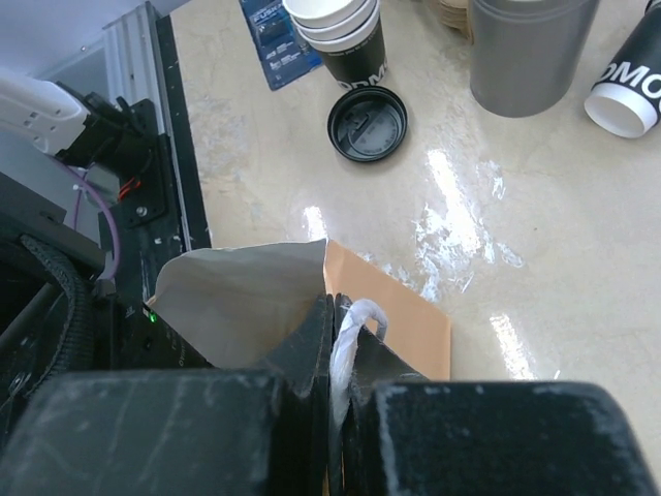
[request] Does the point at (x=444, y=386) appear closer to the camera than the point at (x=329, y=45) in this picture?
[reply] yep
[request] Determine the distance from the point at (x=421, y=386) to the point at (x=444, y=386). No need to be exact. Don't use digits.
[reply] two millimetres
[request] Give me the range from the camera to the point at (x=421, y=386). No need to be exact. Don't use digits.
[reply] thirty-three millimetres
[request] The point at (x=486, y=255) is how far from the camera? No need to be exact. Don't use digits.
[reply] four hundred thirteen millimetres
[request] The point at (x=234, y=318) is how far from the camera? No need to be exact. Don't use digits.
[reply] two hundred seventy millimetres
